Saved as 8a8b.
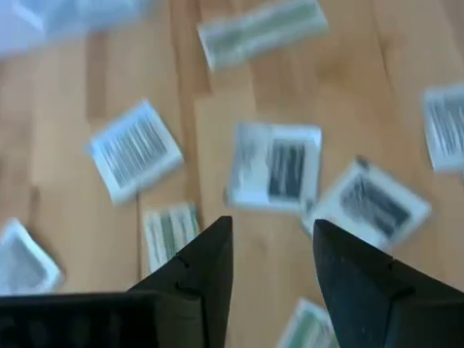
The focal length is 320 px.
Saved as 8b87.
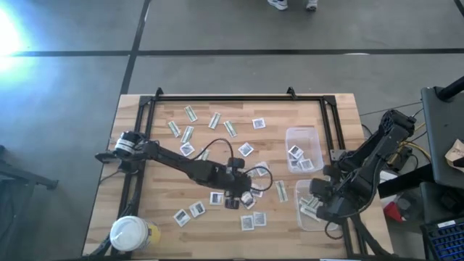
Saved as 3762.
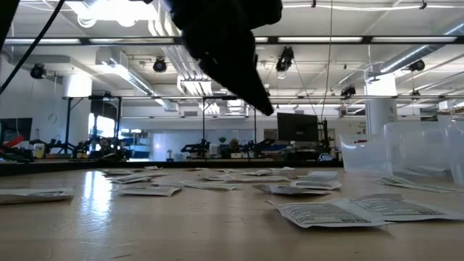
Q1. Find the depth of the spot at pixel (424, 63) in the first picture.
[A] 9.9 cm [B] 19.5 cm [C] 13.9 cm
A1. B

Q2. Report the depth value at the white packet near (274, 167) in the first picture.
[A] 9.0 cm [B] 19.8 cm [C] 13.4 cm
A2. B

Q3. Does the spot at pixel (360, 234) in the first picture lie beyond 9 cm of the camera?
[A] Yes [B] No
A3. A

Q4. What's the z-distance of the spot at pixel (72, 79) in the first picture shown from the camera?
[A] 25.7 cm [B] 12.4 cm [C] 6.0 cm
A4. A

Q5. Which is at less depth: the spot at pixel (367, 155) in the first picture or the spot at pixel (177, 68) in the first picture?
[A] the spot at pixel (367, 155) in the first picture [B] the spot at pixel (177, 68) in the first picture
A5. A

